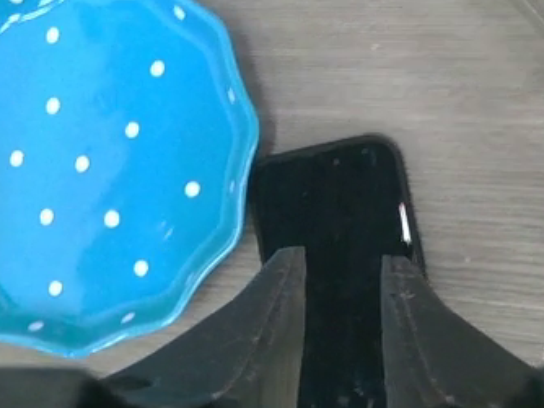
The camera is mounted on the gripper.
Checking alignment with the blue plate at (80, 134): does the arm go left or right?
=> left
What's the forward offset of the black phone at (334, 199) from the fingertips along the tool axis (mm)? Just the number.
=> 109
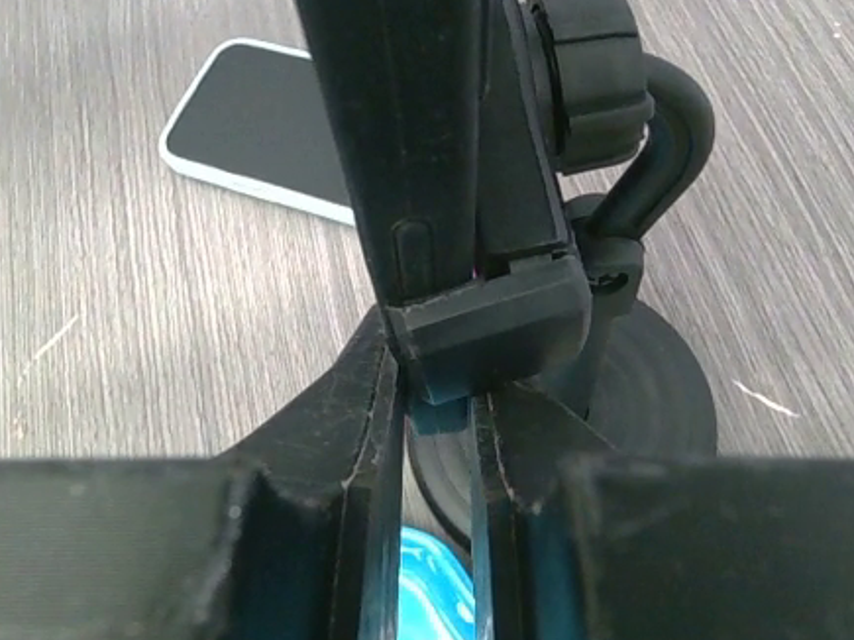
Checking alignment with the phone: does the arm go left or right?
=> left
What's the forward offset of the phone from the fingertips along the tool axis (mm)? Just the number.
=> 184
